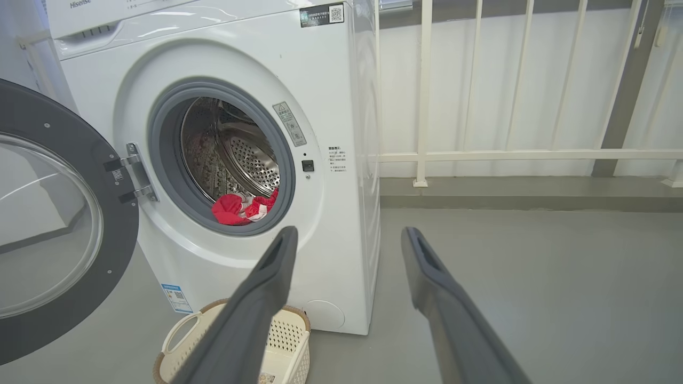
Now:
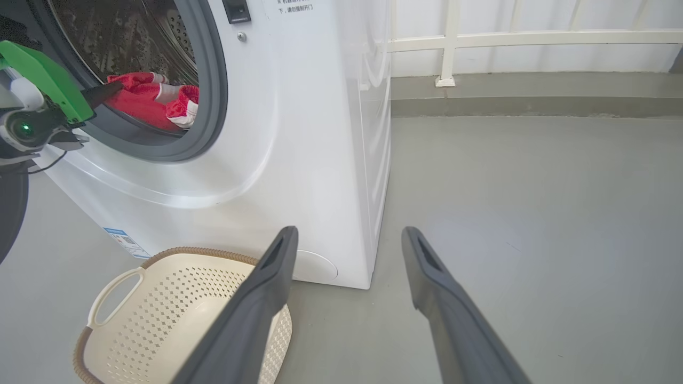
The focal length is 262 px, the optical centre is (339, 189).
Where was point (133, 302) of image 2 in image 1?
[190, 340]
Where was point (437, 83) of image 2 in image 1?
[414, 184]
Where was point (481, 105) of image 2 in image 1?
[448, 201]
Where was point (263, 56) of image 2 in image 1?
[316, 185]
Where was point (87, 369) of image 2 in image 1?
[162, 379]
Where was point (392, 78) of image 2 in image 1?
[380, 179]
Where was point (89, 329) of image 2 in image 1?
[163, 355]
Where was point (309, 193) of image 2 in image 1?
[331, 258]
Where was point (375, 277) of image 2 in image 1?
[370, 329]
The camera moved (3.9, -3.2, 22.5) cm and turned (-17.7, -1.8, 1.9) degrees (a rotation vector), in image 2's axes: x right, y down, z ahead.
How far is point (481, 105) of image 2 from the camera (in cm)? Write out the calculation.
Same point in image 1: (448, 201)
Lens distortion: small
Without the rotation = (448, 201) rotated by (17.7, 1.8, -1.9) degrees = (461, 114)
Shift in x = 461 - 481 = -20 px
Pixels from centre = 461 - 339 = 122 px
Depth = (focal length * move right - pixels from centre * move ahead) / shift = (262 * 3.9 - 122 * 22.5) / (-20) = (1021.8 - 2745) / (-20) = -1723.2 / (-20) = 86.2 cm
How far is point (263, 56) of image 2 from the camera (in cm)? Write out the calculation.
Same point in image 1: (316, 185)
Lens distortion: small
Without the rotation = (316, 185) rotated by (17.7, 1.8, -1.9) degrees = (322, 102)
Shift in x = 322 - 263 = 59 px
Pixels from centre = 322 - 339 = -17 px
Depth = (focal length * move right - pixels from centre * move ahead) / shift = (262 * 3.9 - (-17) * 22.5) / 59 = (1021.8 - (-382.5)) / 59 = 1404.3 / 59 = 23.8 cm
